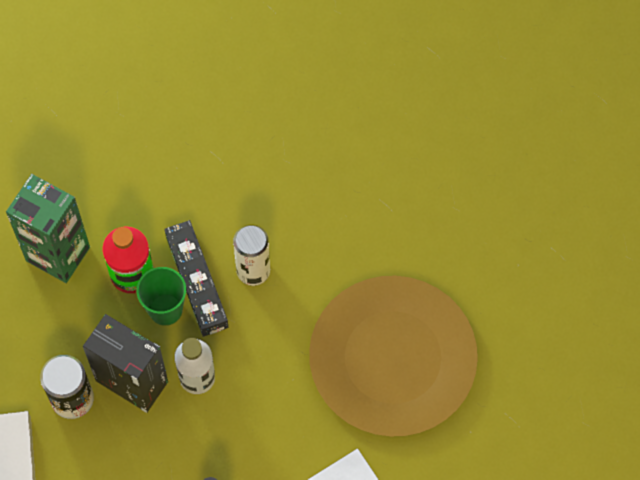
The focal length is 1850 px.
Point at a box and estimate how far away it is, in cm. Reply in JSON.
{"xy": [196, 278], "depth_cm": 286.8}
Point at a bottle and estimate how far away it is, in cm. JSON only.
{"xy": [195, 366], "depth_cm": 273.4}
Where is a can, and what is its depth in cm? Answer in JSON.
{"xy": [67, 386], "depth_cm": 271.7}
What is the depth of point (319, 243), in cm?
293.1
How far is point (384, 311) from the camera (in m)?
2.89
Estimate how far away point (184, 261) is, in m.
2.88
